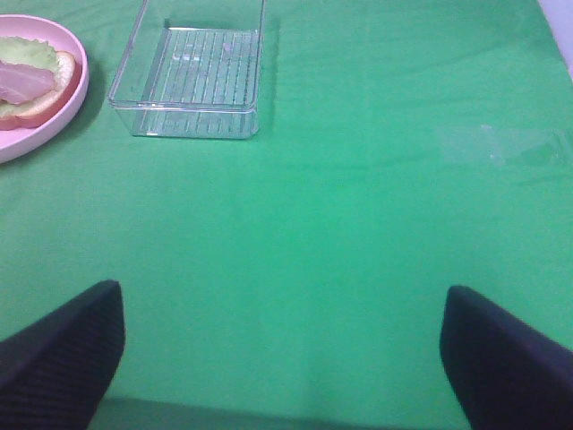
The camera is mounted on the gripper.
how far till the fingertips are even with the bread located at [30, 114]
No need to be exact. 32 cm
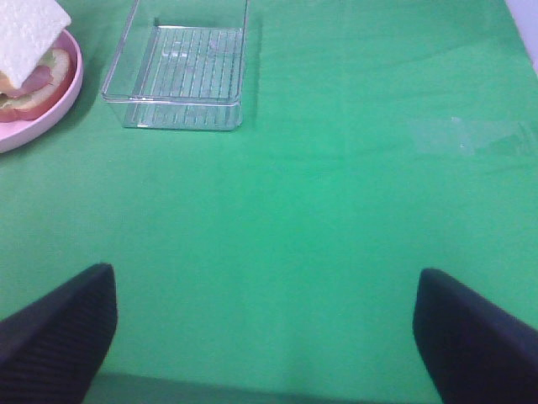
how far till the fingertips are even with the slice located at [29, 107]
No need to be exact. 32 cm
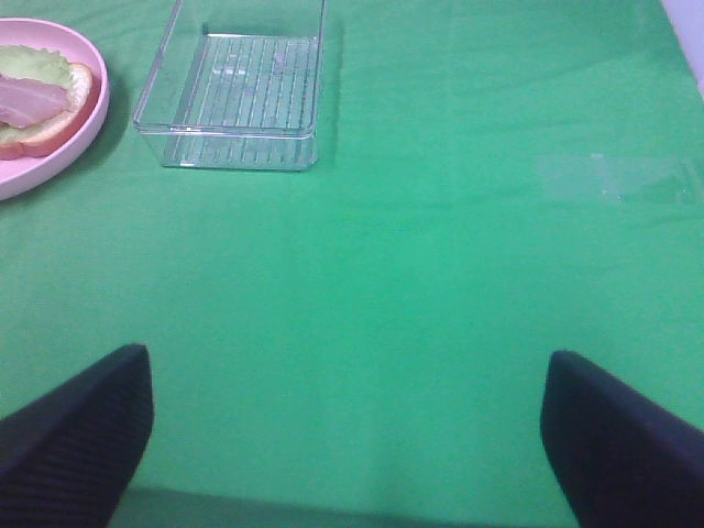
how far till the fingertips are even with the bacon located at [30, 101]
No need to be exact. 35 cm
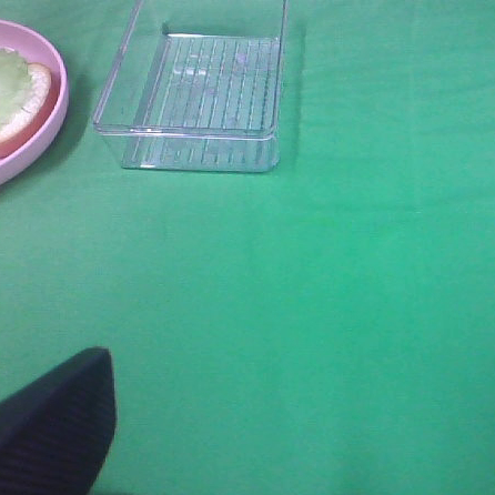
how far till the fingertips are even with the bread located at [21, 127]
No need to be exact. 33 cm
